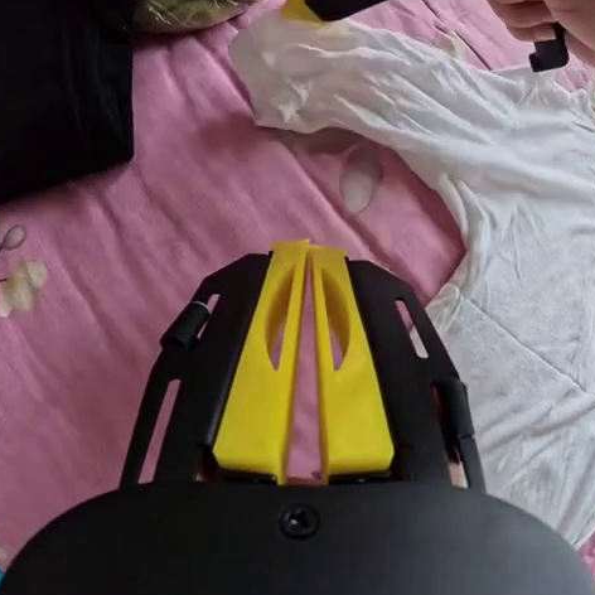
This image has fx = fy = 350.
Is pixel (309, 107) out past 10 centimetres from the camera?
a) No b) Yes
b)
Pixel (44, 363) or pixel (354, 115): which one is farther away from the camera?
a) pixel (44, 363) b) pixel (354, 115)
b)
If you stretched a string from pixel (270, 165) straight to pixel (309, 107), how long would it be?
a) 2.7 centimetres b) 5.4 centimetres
b)
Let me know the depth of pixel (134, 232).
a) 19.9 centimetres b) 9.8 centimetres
a)
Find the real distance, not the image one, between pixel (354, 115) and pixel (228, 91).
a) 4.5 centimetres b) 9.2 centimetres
b)
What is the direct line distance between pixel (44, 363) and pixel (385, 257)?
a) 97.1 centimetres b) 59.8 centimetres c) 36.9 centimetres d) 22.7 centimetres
d)
